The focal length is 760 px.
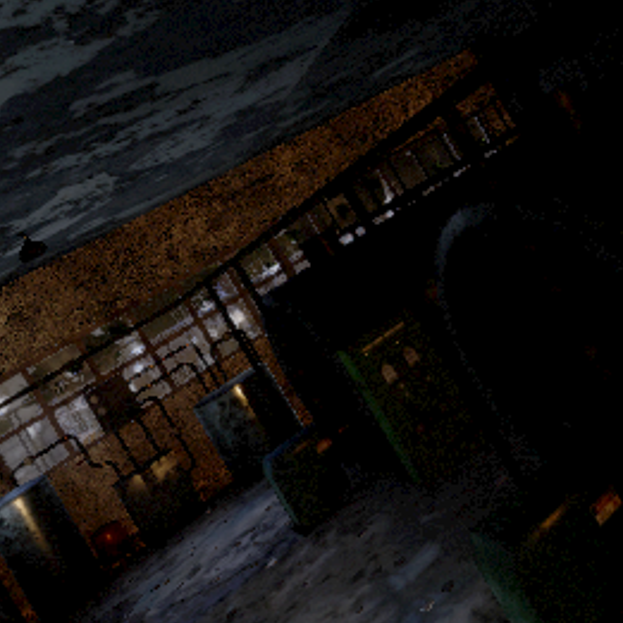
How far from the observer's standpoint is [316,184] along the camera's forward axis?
2157 cm

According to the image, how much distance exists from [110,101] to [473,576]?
7075mm

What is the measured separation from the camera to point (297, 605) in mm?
11254

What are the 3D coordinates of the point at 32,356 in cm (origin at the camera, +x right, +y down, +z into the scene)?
(-634, 86, 1932)

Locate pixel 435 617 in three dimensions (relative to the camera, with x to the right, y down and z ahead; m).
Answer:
(1.40, 3.18, 8.71)

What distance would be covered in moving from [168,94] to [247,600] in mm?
7579

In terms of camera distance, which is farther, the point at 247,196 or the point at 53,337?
the point at 247,196

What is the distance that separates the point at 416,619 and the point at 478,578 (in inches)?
31.4

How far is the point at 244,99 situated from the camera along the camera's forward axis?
13431 millimetres

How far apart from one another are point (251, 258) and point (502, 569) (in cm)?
5154

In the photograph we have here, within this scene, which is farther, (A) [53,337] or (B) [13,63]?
(A) [53,337]

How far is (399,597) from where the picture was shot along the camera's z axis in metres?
9.59

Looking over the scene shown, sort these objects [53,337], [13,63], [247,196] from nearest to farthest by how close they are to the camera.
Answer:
[13,63]
[53,337]
[247,196]

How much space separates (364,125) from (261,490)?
10.6 metres

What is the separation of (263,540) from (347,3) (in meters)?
9.41

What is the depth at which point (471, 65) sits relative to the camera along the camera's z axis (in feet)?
76.7

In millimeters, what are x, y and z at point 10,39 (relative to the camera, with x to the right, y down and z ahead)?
(-2525, -2350, 6612)

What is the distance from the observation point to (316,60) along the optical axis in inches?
530

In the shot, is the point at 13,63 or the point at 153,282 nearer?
the point at 13,63

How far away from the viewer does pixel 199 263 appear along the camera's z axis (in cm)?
2052

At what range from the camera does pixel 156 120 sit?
11.7m

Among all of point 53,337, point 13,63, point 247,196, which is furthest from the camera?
point 247,196

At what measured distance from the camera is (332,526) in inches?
517
